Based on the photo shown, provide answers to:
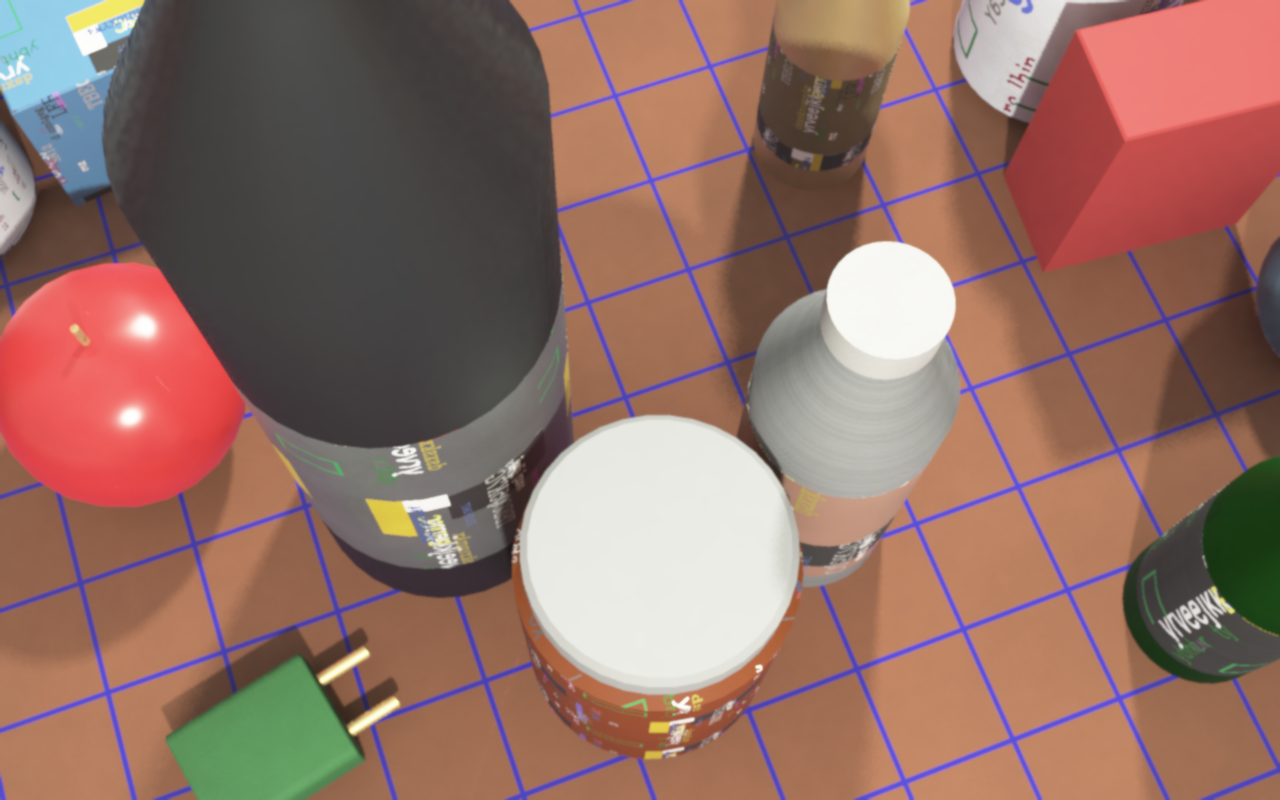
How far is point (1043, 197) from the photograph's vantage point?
1.729ft

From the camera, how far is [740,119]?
0.56 metres

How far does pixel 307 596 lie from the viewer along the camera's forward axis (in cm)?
49.8

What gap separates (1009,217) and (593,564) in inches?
9.96

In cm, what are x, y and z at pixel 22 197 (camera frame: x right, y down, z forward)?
(-21.8, -7.2, 53.1)

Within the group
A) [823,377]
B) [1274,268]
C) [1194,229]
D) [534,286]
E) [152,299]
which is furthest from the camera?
[1194,229]

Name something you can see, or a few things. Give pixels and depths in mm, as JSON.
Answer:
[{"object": "box", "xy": [1152, 131], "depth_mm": 458}, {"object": "bottle", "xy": [854, 400], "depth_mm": 370}]

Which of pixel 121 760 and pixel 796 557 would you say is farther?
pixel 121 760

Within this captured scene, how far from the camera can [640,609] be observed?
374mm

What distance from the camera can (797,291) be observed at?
0.54 meters

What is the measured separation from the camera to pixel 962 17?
558mm

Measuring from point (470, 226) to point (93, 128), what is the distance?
0.934 feet

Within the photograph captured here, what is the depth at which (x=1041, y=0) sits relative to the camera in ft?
1.64

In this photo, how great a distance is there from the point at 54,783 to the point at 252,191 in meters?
0.29

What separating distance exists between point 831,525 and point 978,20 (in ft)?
0.70

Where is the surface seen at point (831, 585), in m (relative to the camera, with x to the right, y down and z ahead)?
(0.064, 0.062, 0.503)

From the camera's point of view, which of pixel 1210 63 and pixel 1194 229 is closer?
pixel 1210 63

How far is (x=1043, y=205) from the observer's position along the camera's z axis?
52.9 cm
